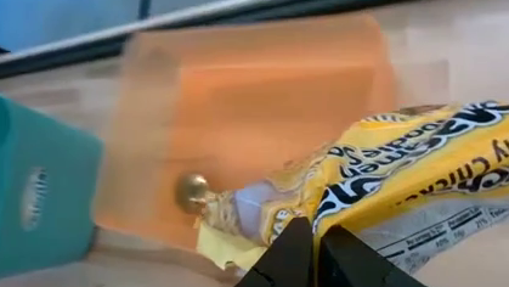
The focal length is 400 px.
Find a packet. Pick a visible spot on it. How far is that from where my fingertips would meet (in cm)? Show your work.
Where the fingertips would meet: pixel (319, 239), depth ≈ 10.9 cm
Packet: pixel (430, 173), depth ≈ 10.3 cm
Ahead = object depth − fingertip depth = 10.3 − 10.9 = -0.6 cm
Right of the fingertips ≈ 2.8 cm
Down from the fingertips ≈ -1.8 cm
Distance = √(ahead² + right² + down²) = √((-0.6)² + 2.8² + (-1.8)²) = 3.4 cm
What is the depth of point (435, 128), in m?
0.117
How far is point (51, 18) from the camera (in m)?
2.101
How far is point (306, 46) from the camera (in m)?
0.360
